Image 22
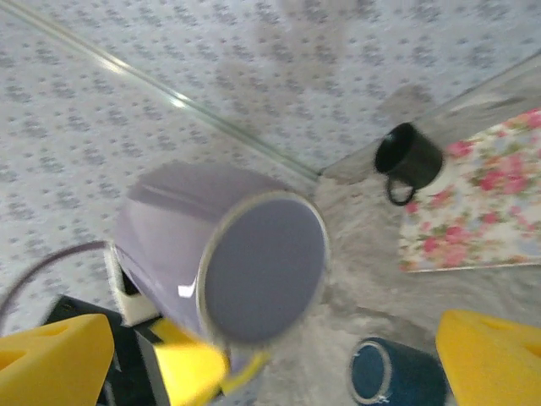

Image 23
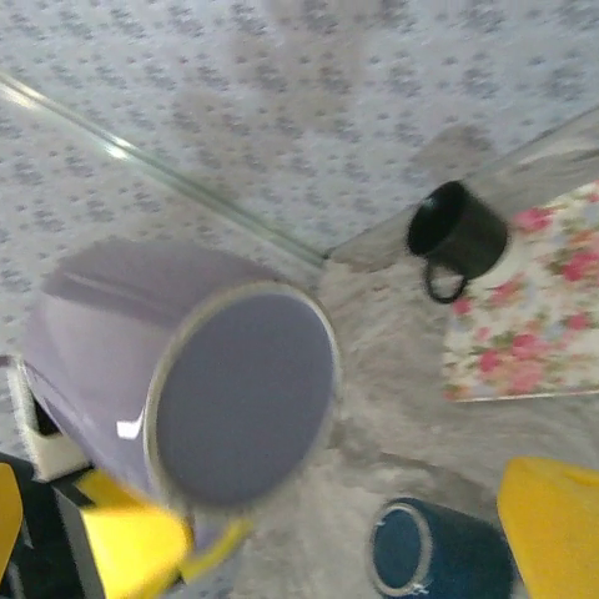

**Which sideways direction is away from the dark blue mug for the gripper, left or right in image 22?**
left

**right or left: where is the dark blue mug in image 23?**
right

